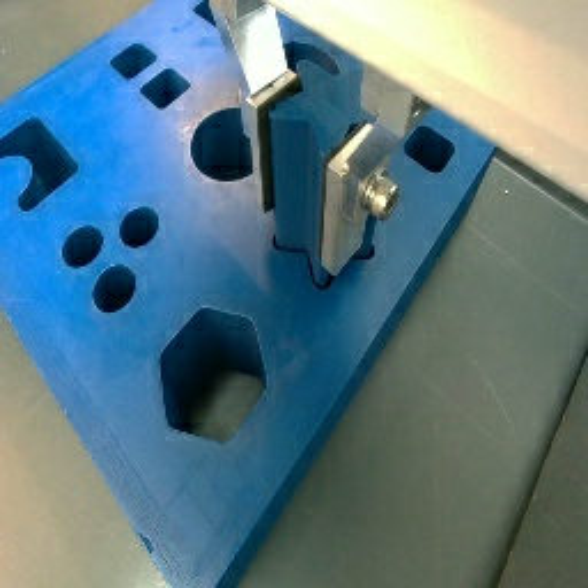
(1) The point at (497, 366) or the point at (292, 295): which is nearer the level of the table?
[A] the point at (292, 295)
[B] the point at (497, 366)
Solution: B
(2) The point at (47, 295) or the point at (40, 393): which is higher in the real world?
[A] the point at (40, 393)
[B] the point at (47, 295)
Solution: B
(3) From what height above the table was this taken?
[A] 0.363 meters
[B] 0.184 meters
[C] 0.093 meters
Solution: B
